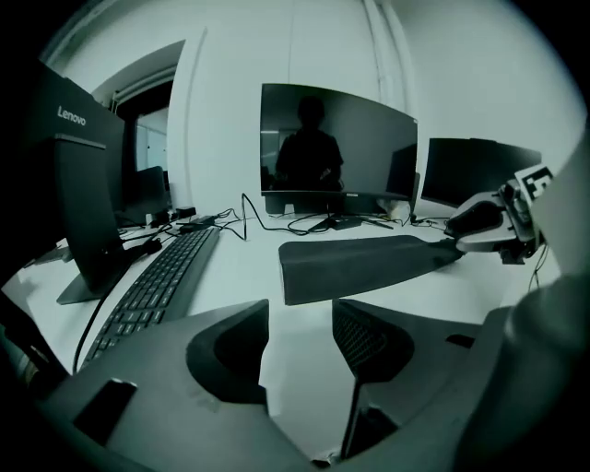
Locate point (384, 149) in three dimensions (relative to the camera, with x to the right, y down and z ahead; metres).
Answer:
(0.316, -0.308, 0.414)

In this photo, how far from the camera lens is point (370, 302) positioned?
0.562 ft

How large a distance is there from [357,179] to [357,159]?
0.07m

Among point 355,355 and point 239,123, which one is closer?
point 355,355

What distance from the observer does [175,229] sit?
364 millimetres

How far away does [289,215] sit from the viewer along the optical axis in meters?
0.56

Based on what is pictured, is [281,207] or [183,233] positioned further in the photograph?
[281,207]

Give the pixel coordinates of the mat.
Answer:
(360, 262)

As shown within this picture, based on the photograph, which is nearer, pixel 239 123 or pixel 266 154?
pixel 266 154

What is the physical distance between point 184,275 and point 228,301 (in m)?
0.09

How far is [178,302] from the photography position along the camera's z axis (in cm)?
13.9

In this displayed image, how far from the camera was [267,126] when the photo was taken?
0.35 meters

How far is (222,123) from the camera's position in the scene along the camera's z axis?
47.4 centimetres

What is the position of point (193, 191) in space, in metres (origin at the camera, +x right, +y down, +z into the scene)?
(-0.492, -0.201, 0.548)

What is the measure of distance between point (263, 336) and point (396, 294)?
0.21 meters

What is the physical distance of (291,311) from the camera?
16.3cm

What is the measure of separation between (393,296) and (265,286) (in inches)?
7.76

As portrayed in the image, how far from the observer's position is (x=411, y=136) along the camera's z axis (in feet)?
1.31
